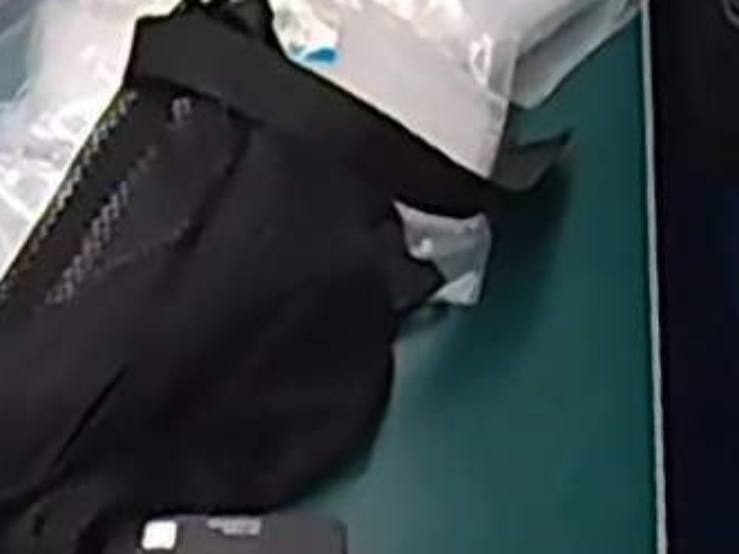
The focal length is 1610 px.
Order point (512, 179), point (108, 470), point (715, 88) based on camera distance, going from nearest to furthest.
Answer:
point (108, 470), point (512, 179), point (715, 88)

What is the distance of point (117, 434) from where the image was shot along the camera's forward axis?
499 millimetres

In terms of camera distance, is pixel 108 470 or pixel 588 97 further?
pixel 588 97

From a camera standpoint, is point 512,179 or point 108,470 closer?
point 108,470

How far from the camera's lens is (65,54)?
0.642 meters

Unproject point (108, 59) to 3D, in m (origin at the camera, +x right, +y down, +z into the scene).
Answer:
(-0.100, -0.083, 0.623)

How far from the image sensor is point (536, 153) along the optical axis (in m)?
0.646

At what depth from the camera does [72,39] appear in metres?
0.647

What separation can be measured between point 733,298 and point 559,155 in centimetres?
43.7

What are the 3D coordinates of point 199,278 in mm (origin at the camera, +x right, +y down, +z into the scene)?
(-55, 0, 523)

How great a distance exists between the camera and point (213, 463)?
0.526m

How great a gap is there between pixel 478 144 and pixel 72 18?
0.172 metres

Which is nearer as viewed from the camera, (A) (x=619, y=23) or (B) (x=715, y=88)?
(A) (x=619, y=23)

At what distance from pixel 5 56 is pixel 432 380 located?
22.8 cm

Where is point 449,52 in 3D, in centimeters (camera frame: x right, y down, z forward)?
(3.3, -9.1, 65.9)

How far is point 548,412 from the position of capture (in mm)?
569

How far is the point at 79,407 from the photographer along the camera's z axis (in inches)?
19.41

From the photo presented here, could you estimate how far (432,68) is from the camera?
652 millimetres

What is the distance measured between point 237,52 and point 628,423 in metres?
0.184

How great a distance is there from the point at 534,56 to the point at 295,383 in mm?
203

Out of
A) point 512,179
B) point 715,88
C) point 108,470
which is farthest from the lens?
point 715,88

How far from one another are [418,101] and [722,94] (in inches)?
10.35

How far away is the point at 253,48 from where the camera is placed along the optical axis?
0.551m
